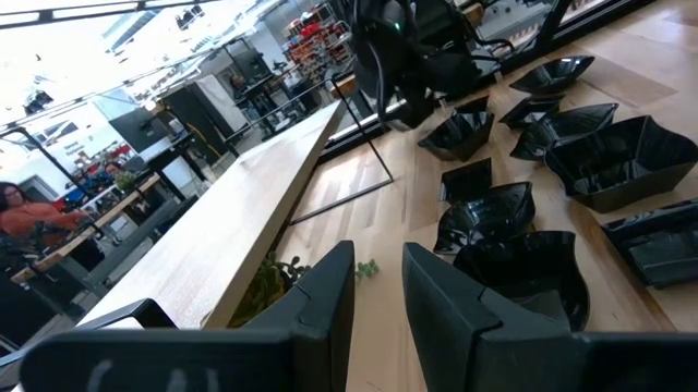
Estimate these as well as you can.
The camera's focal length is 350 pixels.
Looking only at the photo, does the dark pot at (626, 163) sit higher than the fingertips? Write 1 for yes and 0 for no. 1.
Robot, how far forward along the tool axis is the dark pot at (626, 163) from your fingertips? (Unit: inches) 8.8 in forward.
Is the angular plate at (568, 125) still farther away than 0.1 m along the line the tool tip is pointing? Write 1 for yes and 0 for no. 1
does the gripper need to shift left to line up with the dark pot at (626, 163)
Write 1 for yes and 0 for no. 0
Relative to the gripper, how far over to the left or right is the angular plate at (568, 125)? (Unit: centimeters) Looks like 22.8 cm to the right.
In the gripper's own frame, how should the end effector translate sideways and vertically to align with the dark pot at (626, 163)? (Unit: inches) Shift 9.7 in to the right and 1.0 in down.
